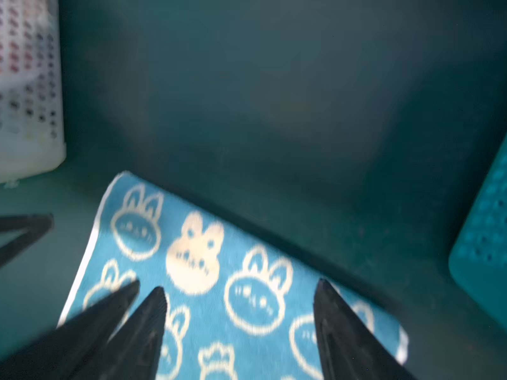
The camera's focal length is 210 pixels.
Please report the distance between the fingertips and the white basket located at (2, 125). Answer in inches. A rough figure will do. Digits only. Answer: 9
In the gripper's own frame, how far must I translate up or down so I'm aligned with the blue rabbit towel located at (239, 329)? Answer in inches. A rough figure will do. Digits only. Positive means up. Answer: -4
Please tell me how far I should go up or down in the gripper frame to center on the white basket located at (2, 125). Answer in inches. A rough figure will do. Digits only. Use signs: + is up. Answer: 2
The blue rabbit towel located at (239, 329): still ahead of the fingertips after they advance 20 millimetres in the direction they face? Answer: yes
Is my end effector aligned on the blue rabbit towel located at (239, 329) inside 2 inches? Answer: no
